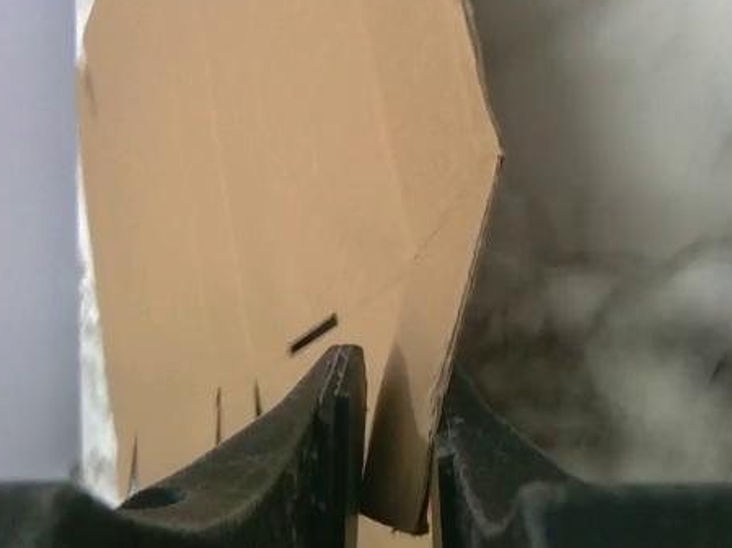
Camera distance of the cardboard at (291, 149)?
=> 26.0 centimetres.
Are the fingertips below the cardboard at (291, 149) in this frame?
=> Yes.
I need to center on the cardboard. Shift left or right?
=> Left.
